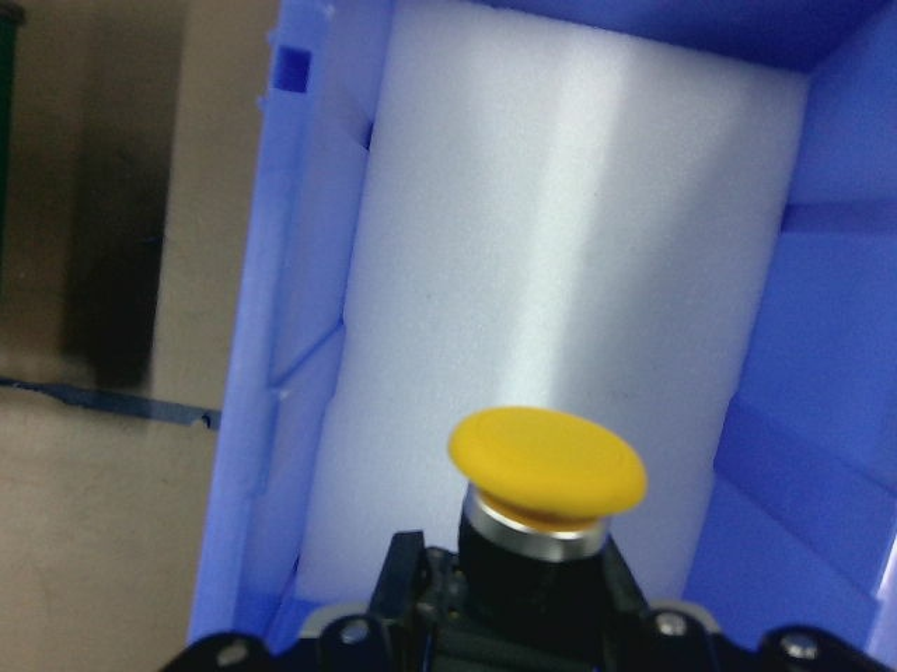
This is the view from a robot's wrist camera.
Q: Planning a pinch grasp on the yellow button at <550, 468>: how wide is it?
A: About 4 cm.
